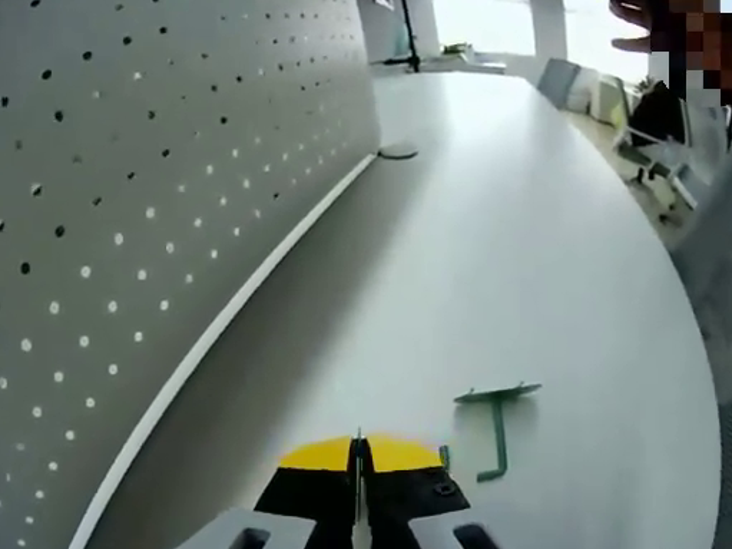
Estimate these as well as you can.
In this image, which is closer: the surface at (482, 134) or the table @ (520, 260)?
The table @ (520, 260)

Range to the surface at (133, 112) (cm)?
Roughly 11.0 centimeters

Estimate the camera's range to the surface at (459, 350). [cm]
Roughly 16.4 centimeters

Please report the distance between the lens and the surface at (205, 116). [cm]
Roughly 15.7 centimeters

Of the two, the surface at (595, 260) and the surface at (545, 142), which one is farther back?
The surface at (545, 142)

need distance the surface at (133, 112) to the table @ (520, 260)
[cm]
Roughly 27.2 centimeters

